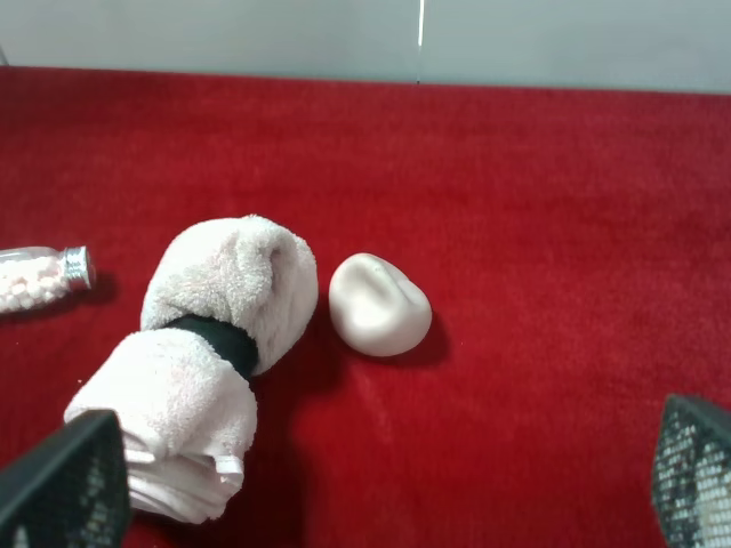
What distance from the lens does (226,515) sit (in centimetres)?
38.7

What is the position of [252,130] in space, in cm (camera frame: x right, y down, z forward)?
(-9.8, -13.1, 61.4)

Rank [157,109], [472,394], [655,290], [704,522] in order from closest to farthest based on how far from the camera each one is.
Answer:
1. [704,522]
2. [472,394]
3. [655,290]
4. [157,109]

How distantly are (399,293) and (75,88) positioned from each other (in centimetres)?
42.0

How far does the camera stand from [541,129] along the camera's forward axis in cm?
61.1

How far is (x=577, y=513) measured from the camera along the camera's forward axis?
0.39 meters

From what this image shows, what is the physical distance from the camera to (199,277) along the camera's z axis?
0.39 meters

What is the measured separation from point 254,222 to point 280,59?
1.087 feet

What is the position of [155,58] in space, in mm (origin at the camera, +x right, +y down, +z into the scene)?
(-205, -216, 686)

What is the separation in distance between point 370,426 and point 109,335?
190mm

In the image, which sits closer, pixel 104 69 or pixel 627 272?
pixel 627 272

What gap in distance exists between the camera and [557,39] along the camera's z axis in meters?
0.65

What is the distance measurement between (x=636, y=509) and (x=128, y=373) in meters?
0.28

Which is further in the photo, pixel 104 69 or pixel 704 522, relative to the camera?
pixel 104 69

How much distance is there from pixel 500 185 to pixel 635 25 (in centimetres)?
21.9

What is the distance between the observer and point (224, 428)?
34.6 centimetres

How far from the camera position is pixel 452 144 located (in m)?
0.60

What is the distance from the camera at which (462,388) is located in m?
0.44

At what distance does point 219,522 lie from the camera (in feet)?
1.26

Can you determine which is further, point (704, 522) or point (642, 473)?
point (642, 473)

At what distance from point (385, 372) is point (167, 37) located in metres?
0.42

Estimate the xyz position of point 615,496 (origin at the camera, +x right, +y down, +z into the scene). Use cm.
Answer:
(14.2, 12.3, 39.1)

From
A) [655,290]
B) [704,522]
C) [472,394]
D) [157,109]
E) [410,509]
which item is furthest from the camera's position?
[157,109]
